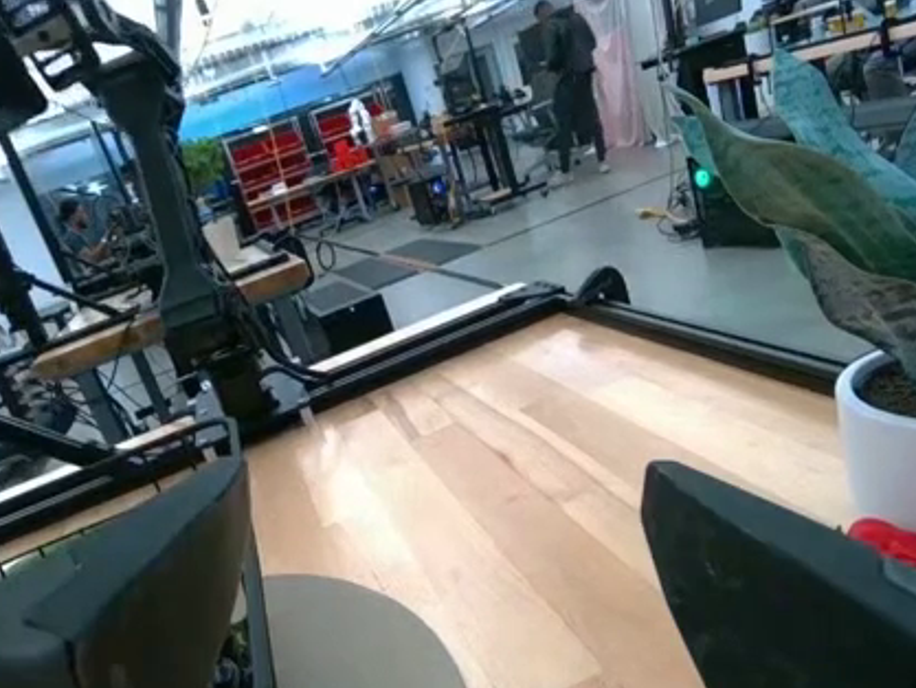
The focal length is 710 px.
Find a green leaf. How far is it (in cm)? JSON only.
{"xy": [796, 190], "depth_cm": 27.8}
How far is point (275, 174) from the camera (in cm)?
521.7
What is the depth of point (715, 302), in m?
3.168
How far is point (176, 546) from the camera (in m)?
0.076
